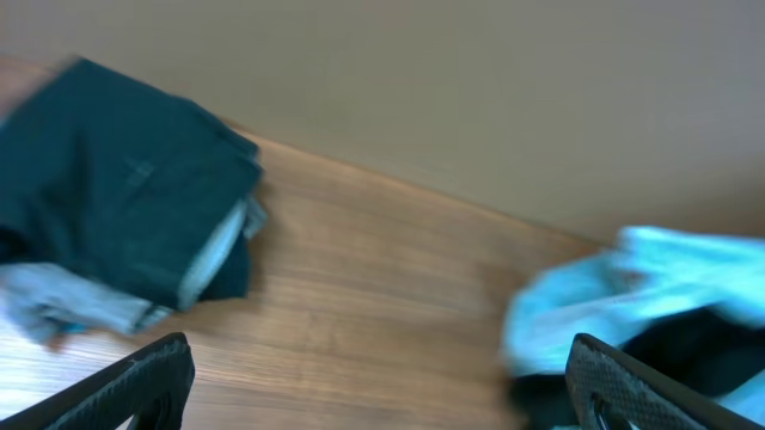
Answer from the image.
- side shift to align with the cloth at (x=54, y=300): 30.0 cm left
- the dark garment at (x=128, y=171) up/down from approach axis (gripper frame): 6.0 cm down
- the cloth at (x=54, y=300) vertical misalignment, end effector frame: 15.2 cm down
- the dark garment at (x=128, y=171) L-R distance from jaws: 25.9 cm left
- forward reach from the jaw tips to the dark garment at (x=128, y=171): 30.0 cm
